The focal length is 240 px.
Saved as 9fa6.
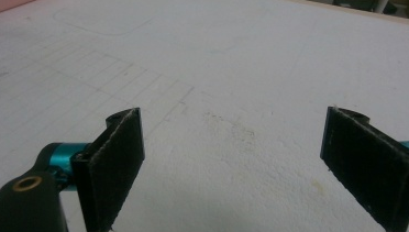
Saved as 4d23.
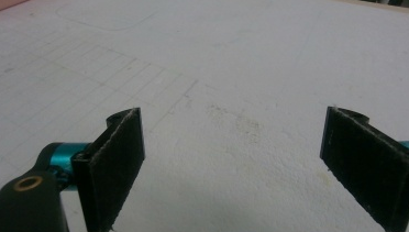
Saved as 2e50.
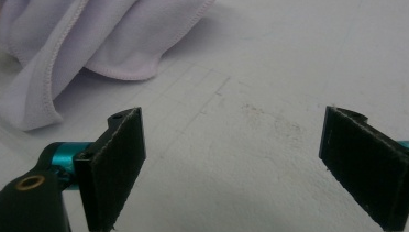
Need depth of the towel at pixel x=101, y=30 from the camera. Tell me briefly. The distance between the lens and the towel at pixel x=101, y=30 is 0.181 m.
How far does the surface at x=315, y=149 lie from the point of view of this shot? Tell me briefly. The estimated depth of the surface at x=315, y=149 from the camera is 0.156 m.
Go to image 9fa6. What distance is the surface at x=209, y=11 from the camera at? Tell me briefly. Seen from the camera, the surface at x=209, y=11 lies at a depth of 0.347 m.
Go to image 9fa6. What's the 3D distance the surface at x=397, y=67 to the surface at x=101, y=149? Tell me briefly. The estimated distance from the surface at x=101, y=149 to the surface at x=397, y=67 is 0.301 m.
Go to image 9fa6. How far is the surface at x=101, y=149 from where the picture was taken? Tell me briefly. From the lens, the surface at x=101, y=149 is about 0.068 m away.
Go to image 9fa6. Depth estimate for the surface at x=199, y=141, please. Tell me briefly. The surface at x=199, y=141 sits 0.181 m from the camera.
